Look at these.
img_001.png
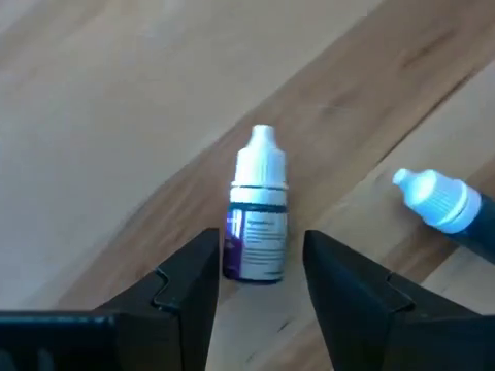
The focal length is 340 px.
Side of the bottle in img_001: right.
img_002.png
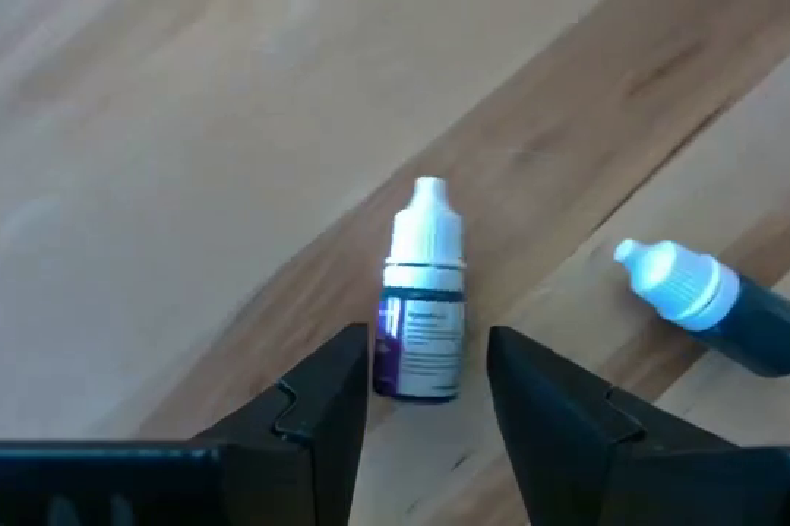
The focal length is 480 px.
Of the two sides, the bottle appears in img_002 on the right.
